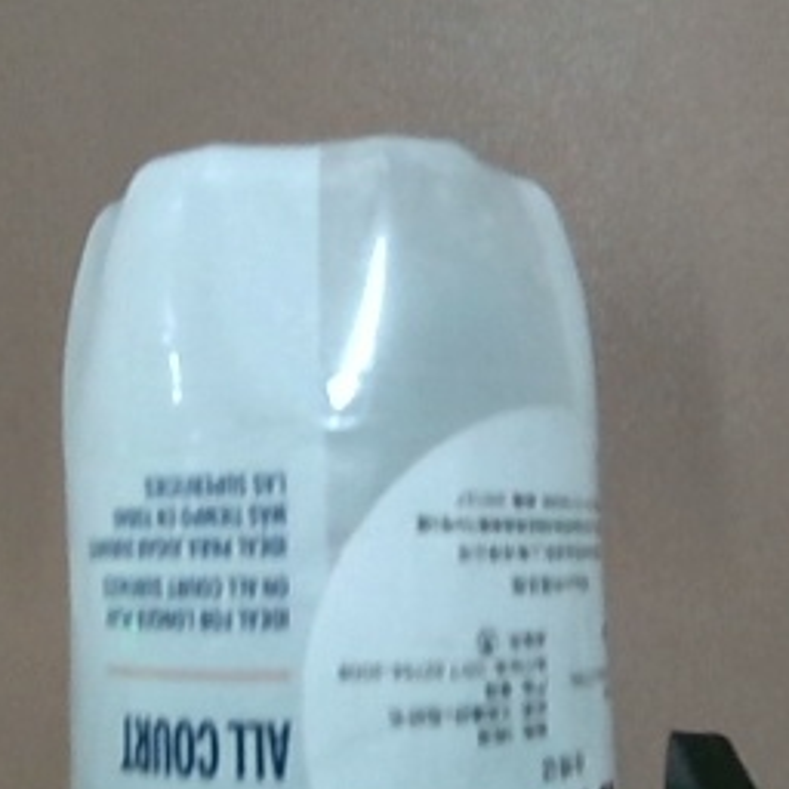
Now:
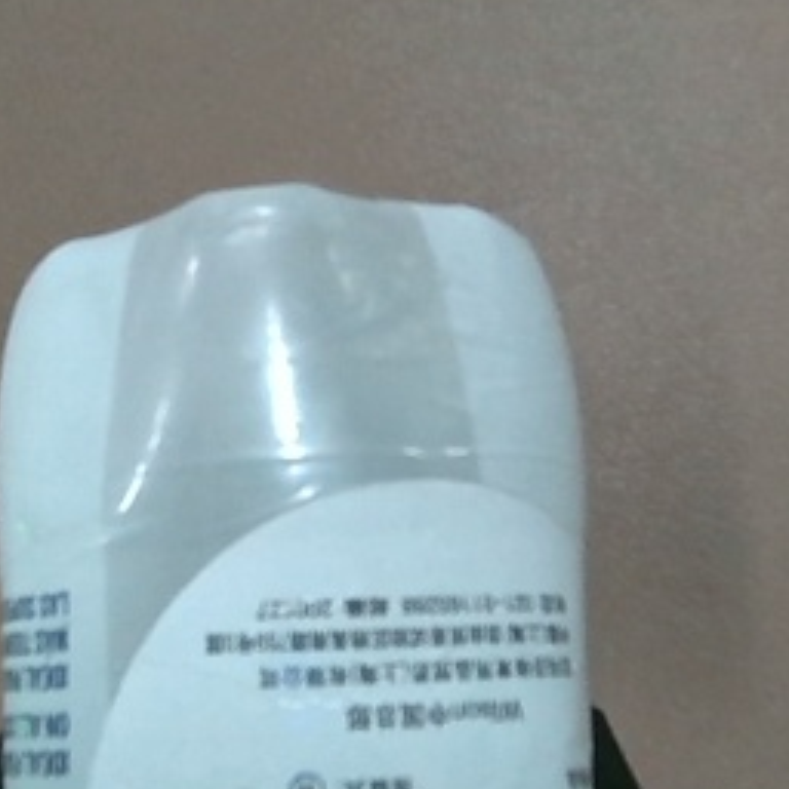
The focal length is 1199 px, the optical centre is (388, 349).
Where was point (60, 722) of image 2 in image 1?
moved
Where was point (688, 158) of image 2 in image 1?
[593, 99]
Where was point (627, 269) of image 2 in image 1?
hidden
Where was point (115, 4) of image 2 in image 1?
out of view
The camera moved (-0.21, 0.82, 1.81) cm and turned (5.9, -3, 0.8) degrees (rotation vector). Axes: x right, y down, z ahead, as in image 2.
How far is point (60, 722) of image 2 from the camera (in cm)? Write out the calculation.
Same point in image 1: it moved, so can't triangulate
Depth by eye ~ 11.3 cm
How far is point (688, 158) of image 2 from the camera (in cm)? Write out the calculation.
Same point in image 1: (593, 99)
Lens distortion: small
With the camera's turn undone = (593, 99) rotated by (-5.9, 3, -0.8) degrees = (652, 220)
Parallax in y = 220 - 158 = 62 px
Pixels from centre = 220 - 349 = -129 px
Depth = (focal length * move down - pixels from centre * move ahead) / parallax = (1199 * 0.82 - (-129) * 1.81) / 62 = (983.18 - (-233.49)) / 62 = 1216.67 / 62 = 19.6 cm
